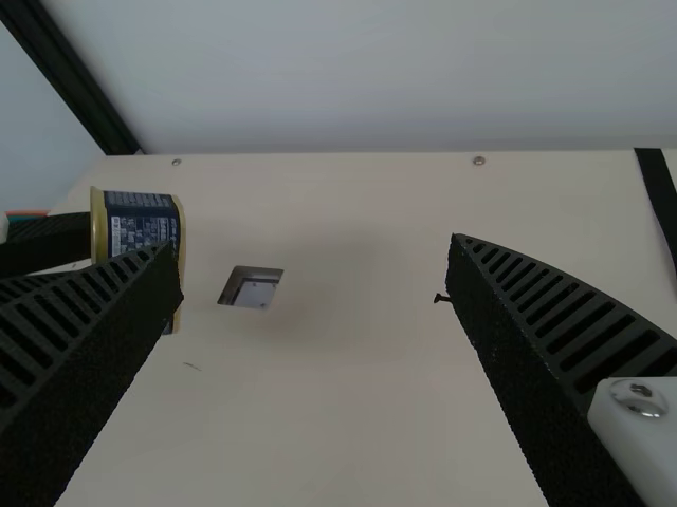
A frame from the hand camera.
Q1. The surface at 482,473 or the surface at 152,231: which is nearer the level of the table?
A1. surface at 482,473

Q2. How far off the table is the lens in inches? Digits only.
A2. 13.3

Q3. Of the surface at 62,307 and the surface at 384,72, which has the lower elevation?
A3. surface at 384,72

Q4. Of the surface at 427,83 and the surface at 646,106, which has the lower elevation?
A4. surface at 646,106

